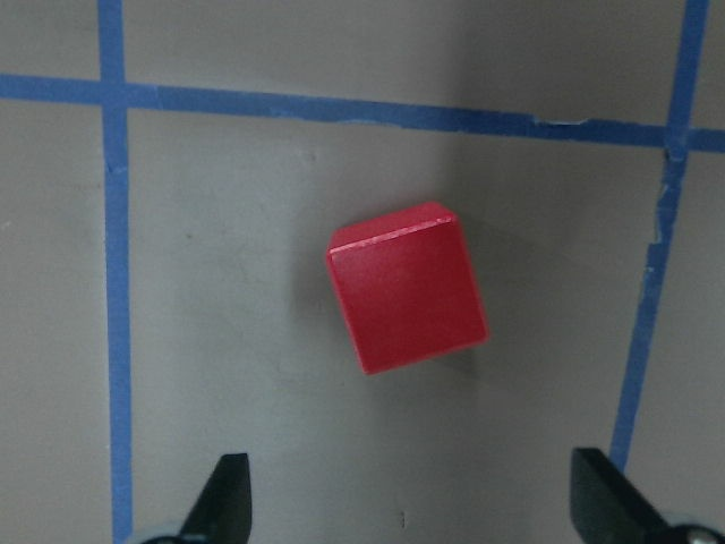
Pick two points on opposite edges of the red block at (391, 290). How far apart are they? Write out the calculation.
Real size ≈ 4.5 cm
Endpoints: (341, 305), (471, 268)
Size in the image = √((471 - 341)² + (305 - 268)²) = 135 px
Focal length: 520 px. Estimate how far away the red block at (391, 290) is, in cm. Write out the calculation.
Distance from the camera = focal length · real size / size in the image = 520 · 4.5 / 135 = 17.3 cm
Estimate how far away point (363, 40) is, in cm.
20.2
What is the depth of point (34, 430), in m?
0.24
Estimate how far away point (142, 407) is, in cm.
23.6
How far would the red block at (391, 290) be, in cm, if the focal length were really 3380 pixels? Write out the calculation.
Distance from the camera = focal length · real size / size in the image = 3380 · 4.5 / 135 = 112.7 cm
